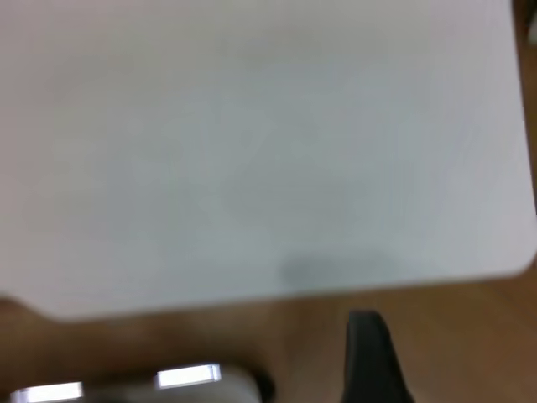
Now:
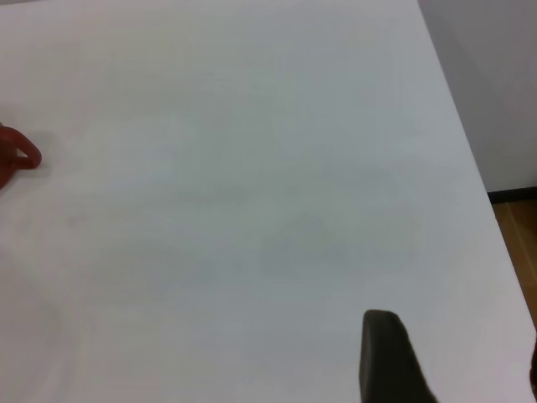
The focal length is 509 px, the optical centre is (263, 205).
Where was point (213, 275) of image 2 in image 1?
[195, 113]
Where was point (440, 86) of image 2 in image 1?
out of view
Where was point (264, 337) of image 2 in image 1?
[252, 184]
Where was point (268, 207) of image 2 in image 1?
[261, 28]
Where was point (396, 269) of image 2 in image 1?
[404, 112]
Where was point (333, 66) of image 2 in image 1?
out of view
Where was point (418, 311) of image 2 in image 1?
[421, 161]
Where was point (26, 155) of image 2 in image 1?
out of view
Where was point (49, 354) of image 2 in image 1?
[13, 196]
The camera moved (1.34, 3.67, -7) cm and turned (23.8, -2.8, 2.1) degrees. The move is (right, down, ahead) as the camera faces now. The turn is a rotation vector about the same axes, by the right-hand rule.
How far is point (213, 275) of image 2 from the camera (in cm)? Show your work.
In image 1: (195, 113)
Lens distortion: small
Without the rotation = (195, 113) rotated by (-23.8, 2.8, -2.1) degrees = (220, 330)
Disparity in y = 330 - 275 = 55 px
Pixels from centre = 330 - 205 = 125 px
Depth = (focal length × move down - pixels from centre × move ahead) / disparity = (509 × 3.67 - 125 × (-7)) / 55 = (1868.03 - (-875)) / 55 = 2743.03 / 55 = 49.9 cm
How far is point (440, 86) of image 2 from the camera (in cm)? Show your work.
In image 1: out of view, so can't triangulate
Depth by eye ≈ 61.9 cm
